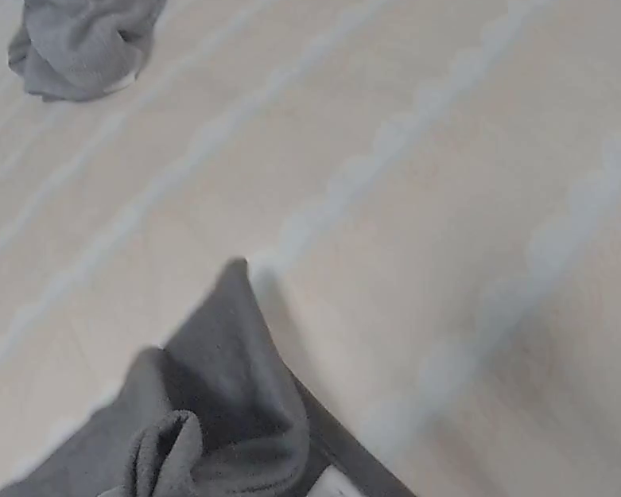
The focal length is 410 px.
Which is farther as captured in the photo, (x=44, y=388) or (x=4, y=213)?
(x=4, y=213)

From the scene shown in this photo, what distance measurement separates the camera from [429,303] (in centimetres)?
14.9

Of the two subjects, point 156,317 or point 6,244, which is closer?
point 156,317

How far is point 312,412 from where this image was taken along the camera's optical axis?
13.5 centimetres

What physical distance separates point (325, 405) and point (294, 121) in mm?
132

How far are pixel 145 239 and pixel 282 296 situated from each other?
0.08 m

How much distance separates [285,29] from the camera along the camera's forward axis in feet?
0.80

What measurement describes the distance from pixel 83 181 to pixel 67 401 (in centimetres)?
13.7

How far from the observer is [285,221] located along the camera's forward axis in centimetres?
17.7

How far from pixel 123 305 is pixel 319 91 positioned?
143 mm

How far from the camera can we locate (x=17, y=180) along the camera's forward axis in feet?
0.80

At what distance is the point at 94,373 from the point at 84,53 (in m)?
0.21

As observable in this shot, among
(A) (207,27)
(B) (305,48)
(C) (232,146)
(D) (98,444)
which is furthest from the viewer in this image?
(A) (207,27)

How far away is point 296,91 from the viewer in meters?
0.21

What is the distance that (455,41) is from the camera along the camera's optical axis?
20.7 cm

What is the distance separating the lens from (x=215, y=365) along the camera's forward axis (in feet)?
0.42

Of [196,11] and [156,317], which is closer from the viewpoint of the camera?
[156,317]

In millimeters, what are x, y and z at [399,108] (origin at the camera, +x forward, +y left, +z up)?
(194, -43, 62)

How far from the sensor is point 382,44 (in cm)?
21.8

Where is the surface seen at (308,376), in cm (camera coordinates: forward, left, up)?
(14.4, -0.1, -4.4)

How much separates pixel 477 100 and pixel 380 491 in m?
0.16

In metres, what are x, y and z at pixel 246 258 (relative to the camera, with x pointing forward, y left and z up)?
(0.172, 0.026, -0.004)

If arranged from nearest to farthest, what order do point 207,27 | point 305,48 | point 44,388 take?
point 44,388 < point 305,48 < point 207,27
